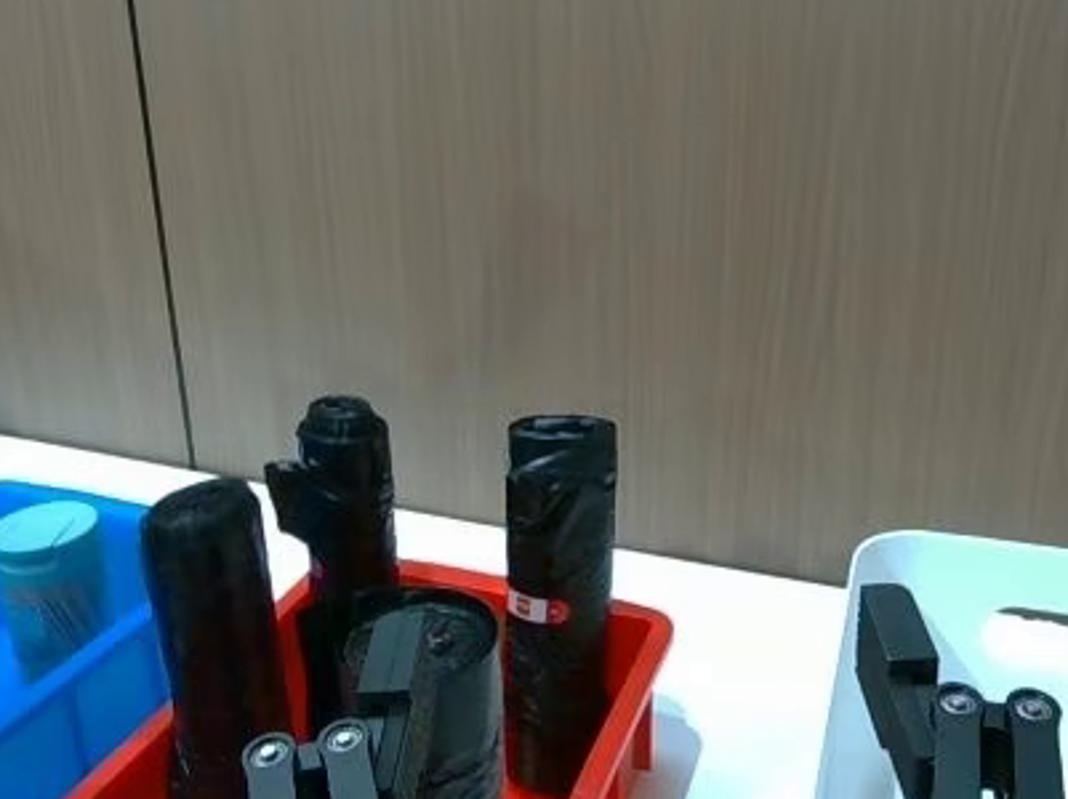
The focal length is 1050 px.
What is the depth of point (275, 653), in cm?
38.6
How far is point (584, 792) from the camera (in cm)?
36.5
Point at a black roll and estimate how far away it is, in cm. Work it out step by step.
Position in the image: (557, 454)
Edge pixels: (510, 604), (608, 604)
Size in the image = 608 - 510 = 98 px
Physical size ≈ 4.1 cm
Distance = focal length × physical size / size in the image = 1050 × 4.1 / 98 = 43.9 cm
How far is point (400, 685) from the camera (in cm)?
14.5
